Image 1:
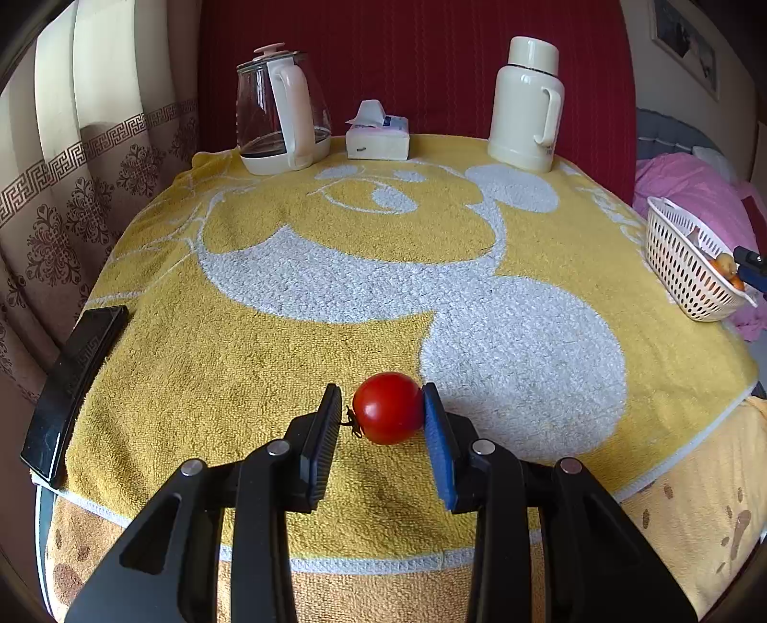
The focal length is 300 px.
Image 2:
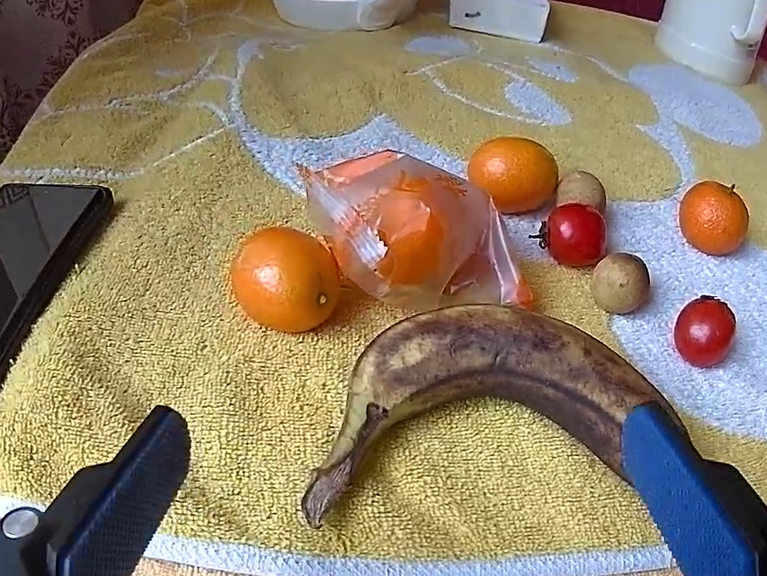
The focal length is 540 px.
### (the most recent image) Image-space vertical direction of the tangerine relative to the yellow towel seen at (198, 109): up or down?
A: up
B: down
B

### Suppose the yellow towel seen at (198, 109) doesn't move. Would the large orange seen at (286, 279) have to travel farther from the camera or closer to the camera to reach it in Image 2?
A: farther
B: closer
A

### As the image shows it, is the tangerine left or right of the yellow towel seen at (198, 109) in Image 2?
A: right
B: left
A

